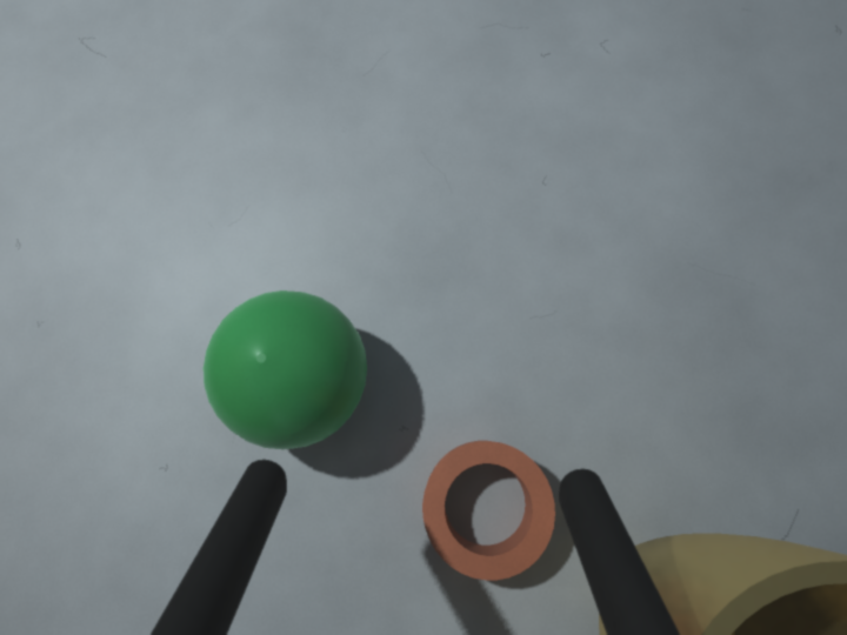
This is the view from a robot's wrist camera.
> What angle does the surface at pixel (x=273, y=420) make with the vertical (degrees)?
48 deg
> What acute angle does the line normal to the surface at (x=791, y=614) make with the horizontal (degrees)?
12 deg
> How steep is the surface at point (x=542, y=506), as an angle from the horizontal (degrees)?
0 deg
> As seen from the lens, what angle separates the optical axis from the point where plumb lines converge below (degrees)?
12 deg
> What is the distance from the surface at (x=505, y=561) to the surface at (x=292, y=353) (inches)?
4 inches
